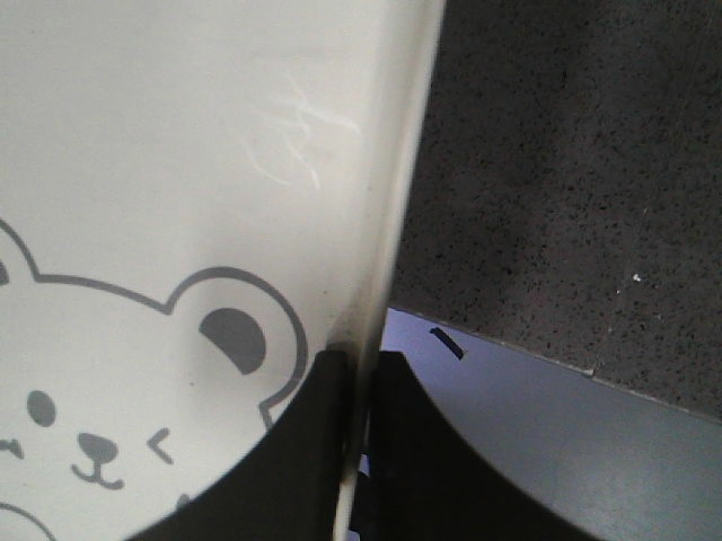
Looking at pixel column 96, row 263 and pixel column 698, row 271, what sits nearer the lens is pixel column 96, row 263.
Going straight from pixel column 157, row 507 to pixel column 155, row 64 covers 12.8 centimeters.
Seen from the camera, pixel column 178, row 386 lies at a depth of 16.1 centimeters.
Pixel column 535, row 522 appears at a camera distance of 6.1 centimeters.
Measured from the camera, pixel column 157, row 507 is 16.8 centimeters away.
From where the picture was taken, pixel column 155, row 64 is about 14.8 centimeters away.
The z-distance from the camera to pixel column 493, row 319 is 27.1 centimeters.
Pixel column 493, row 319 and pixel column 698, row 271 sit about 9.4 centimeters from each other.
